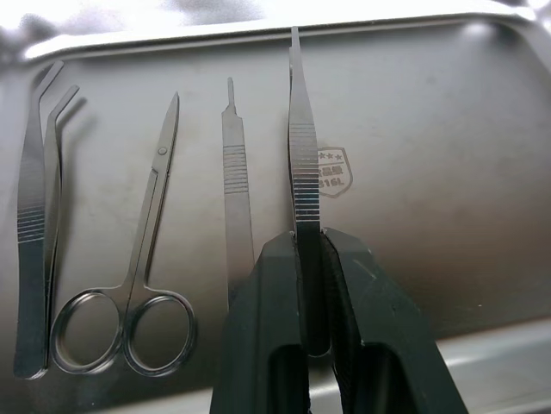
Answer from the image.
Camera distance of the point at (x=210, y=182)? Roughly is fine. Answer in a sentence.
The point at (x=210, y=182) has a depth from the camera of 123 millimeters.
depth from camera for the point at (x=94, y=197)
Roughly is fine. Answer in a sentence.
The distance between the lens and the point at (x=94, y=197) is 125 millimeters.
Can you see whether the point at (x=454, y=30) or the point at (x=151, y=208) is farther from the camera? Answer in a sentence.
As for the point at (x=454, y=30) and the point at (x=151, y=208), the farther away is the point at (x=454, y=30).
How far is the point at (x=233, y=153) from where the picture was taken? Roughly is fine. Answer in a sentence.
Seen from the camera, the point at (x=233, y=153) lies at a depth of 123 millimeters.
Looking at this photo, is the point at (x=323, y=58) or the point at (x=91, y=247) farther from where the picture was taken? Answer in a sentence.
Of the point at (x=323, y=58) and the point at (x=91, y=247), the one sitting further away is the point at (x=323, y=58).
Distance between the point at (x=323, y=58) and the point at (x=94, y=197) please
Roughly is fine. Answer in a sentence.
The Euclidean distance from the point at (x=323, y=58) to the point at (x=94, y=197) measures 111 millimeters.
